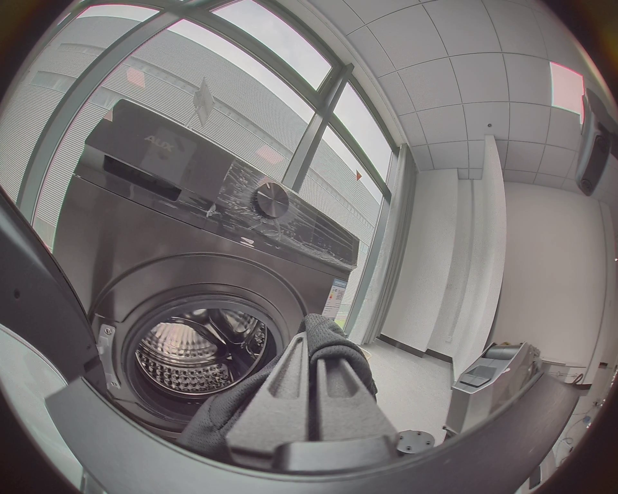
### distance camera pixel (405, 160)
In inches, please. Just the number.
80.7

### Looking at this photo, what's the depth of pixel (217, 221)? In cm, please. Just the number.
21.5

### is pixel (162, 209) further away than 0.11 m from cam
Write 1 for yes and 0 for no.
1

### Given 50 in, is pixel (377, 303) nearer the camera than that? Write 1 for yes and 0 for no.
0

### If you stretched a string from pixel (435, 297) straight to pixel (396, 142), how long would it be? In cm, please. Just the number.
232.5

